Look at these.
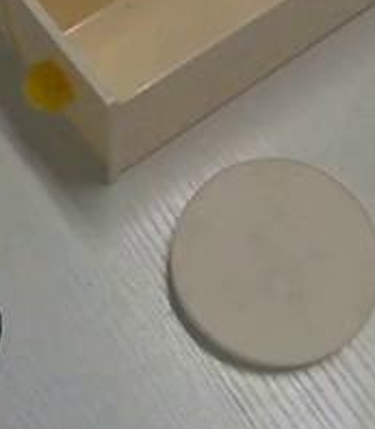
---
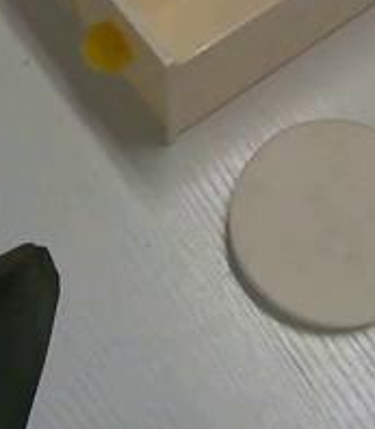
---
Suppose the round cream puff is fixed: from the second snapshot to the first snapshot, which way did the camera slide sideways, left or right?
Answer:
Right.
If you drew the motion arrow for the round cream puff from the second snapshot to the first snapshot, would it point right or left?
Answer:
Left.
